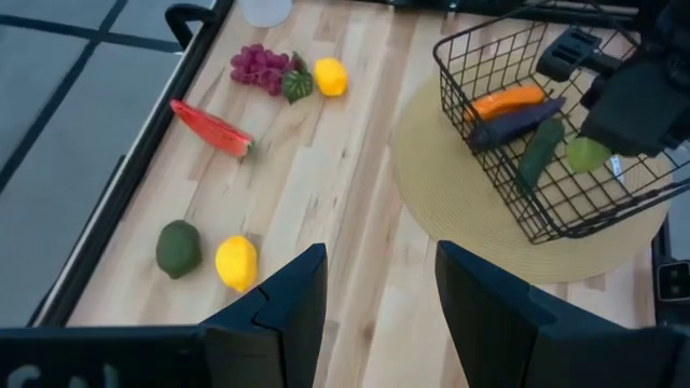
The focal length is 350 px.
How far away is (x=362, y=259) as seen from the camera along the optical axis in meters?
0.47

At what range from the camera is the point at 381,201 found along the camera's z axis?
0.50m

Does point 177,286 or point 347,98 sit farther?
point 347,98

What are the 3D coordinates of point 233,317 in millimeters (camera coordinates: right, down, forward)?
(-21, 21, 62)

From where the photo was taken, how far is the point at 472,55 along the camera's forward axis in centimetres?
58.3

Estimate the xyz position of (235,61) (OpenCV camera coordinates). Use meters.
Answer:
(-0.187, -0.226, 0.577)

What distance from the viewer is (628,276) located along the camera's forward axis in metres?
0.43

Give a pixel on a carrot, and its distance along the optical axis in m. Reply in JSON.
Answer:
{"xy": [507, 102], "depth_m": 0.502}

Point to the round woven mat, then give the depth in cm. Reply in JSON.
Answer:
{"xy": [432, 194], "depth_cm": 49.3}

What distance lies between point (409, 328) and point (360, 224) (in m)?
0.15

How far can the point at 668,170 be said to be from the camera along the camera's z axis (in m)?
0.47

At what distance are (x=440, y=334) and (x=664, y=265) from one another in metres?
0.28

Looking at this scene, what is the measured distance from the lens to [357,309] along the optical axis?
444 mm

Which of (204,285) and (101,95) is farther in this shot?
(101,95)

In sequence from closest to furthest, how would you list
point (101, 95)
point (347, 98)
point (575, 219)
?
point (575, 219) → point (347, 98) → point (101, 95)

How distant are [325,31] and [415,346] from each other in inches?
21.36

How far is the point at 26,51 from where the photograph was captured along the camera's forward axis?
6.398 ft

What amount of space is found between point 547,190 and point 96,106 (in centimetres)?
205.5

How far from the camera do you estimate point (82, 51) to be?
191.3 cm
